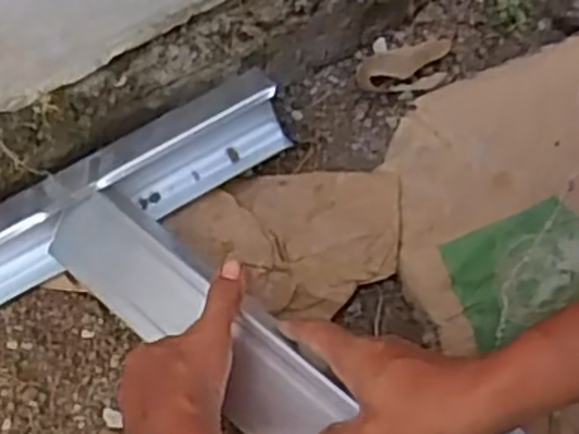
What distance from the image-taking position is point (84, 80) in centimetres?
66.2

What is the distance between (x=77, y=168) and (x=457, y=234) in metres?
0.337

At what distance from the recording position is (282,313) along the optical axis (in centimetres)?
74.6

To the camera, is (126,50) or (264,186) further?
(264,186)

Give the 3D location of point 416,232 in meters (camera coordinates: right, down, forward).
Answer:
(0.114, 0.015, 0.754)

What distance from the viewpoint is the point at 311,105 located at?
2.738ft

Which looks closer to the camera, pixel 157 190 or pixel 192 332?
pixel 192 332

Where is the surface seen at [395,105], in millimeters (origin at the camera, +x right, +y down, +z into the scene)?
(104, -109, 834)

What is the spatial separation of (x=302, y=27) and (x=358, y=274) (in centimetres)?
22.4

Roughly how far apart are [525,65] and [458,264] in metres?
0.200

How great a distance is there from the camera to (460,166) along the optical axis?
0.764m

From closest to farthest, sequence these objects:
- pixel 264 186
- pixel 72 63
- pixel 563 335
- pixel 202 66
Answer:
1. pixel 563 335
2. pixel 72 63
3. pixel 202 66
4. pixel 264 186

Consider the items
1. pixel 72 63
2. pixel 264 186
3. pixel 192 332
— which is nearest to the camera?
pixel 192 332

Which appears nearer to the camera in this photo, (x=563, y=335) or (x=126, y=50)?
(x=563, y=335)

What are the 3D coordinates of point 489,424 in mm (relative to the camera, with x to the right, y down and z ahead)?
(114, 118, 470)

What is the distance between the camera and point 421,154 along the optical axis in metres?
0.756

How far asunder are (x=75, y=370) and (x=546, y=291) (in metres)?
0.431

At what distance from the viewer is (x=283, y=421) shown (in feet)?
1.915

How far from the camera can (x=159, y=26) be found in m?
0.666

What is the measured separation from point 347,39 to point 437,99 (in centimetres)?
11.5

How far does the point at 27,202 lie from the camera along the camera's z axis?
69.3 centimetres

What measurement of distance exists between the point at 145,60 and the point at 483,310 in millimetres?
364

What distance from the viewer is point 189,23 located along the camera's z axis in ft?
2.232
